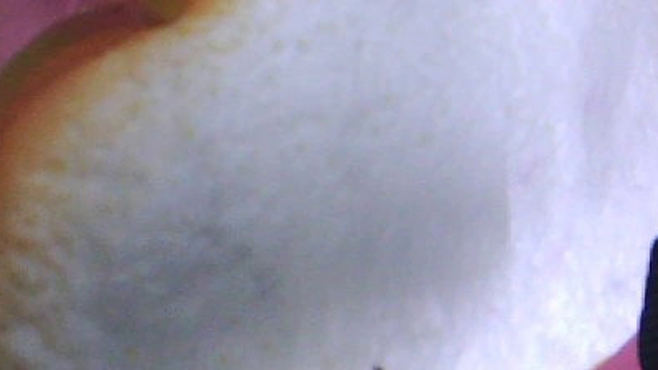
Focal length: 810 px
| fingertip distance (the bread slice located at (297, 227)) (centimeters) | 3.1 |
